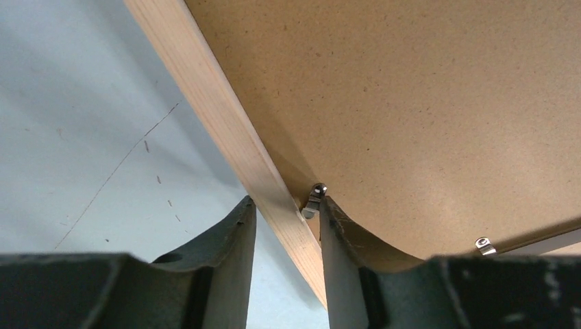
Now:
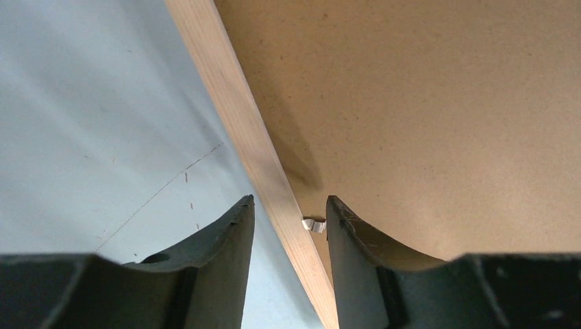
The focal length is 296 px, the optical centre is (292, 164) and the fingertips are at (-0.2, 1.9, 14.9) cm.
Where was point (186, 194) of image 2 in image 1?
[149, 165]
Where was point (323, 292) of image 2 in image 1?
[322, 276]
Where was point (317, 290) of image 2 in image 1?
[315, 274]
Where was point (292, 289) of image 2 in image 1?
[287, 269]
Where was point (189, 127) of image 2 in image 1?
[138, 85]
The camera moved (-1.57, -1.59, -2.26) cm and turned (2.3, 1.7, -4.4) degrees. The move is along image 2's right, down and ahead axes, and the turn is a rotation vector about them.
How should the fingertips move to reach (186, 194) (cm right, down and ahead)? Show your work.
In image 1: (149, 165)
Lens distortion: small
With the camera's turn undone = (149, 165) rotated by (-2.3, -1.7, 4.4) degrees = (138, 165)
Disparity in x = 138 - 186 = -48 px
Pixels from centre = 138 - 292 = -154 px
Depth = (focal length * move right - pixels from centre * move ahead) / disparity = (296 * (-1.57) - (-154) * (-2.26)) / (-48) = (-464.72 - 348.04) / (-48) = -812.76 / (-48) = 16.9 cm
Right of the camera = (x - centre x) * depth / focal length = (186 - 292) * 16.9 / 296 = -6.1 cm
Down from the camera = (y - centre y) * depth / focal length = (194 - 164) * 16.9 / 296 = 1.7 cm
From the fingertips = (right, down, depth) - fingertips = (-6.1, 1.7, 16.9) - (-0.2, 1.9, 14.9) = (-5.9, -0.2, 2.0) cm
Between the fingers? no
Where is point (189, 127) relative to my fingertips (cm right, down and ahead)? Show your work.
In image 1: (138, 85)
Lens distortion: small
With the camera's turn undone = (138, 85) rotated by (-2.3, -1.7, 4.4) degrees = (135, 85)
Disparity in x = 135 - 189 = -54 px
Pixels from centre = 135 - 292 = -157 px
Depth = (focal length * move right - pixels from centre * move ahead) / disparity = (296 * (-1.57) - (-157) * (-2.26)) / (-54) = (-464.72 - 354.82) / (-54) = -819.54 / (-54) = 15.2 cm
Right of the camera = (x - centre x) * depth / focal length = (189 - 292) * 15.2 / 296 = -5.3 cm
Down from the camera = (y - centre y) * depth / focal length = (127 - 164) * 15.2 / 296 = -1.9 cm
From the fingertips = (right, down, depth) - fingertips = (-5.3, -1.9, 15.2) - (-0.2, 1.9, 14.9) = (-5.1, -3.8, 0.3) cm
Between the fingers? no
